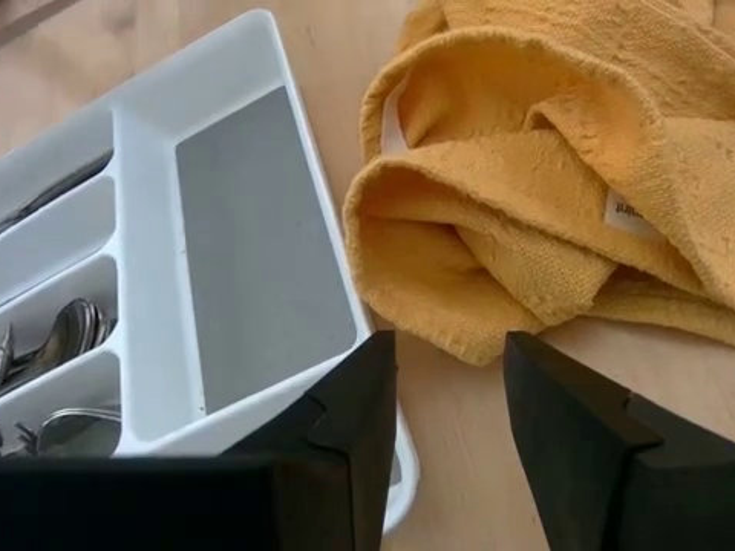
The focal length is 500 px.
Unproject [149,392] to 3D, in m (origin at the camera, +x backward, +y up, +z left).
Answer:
(-0.252, -0.058, 0.107)

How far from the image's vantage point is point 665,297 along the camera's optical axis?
0.19 meters

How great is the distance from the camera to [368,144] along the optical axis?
0.22 m

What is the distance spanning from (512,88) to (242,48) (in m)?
0.21

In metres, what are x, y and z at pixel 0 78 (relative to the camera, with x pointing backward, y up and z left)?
(-0.554, 0.209, 0.388)

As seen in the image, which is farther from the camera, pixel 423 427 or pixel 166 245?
pixel 166 245

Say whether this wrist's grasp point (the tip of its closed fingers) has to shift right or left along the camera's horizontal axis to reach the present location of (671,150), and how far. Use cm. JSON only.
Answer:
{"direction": "right", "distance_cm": 8.6}

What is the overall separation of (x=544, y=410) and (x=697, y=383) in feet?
0.49

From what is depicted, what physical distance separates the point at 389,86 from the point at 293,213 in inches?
4.56

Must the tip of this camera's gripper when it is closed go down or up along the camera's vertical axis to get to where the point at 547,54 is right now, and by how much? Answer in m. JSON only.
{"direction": "up", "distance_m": 0.100}

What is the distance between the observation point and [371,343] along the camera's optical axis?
99 mm

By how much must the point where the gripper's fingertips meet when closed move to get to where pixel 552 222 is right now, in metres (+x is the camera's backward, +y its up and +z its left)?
(-0.072, 0.038, -0.050)

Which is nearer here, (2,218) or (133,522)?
(133,522)

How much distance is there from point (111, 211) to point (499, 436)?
28.0 cm

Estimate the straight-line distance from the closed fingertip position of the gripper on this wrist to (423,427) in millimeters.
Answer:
127

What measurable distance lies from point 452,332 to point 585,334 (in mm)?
65

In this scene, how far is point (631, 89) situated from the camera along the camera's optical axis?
0.17 m

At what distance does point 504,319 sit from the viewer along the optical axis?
199mm

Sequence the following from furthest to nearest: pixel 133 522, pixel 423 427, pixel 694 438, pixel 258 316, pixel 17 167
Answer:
pixel 17 167 > pixel 258 316 > pixel 423 427 > pixel 694 438 > pixel 133 522

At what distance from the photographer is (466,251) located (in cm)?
21.9

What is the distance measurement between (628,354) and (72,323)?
11.48 inches

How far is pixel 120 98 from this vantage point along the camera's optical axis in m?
0.34

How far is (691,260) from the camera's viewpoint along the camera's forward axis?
0.17 m

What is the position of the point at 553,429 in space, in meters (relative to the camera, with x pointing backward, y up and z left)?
(-0.078, -0.025, -0.030)

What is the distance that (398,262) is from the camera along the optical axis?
0.21 meters

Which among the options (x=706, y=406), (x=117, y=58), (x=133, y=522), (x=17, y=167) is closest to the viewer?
(x=133, y=522)

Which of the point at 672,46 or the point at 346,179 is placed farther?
the point at 346,179
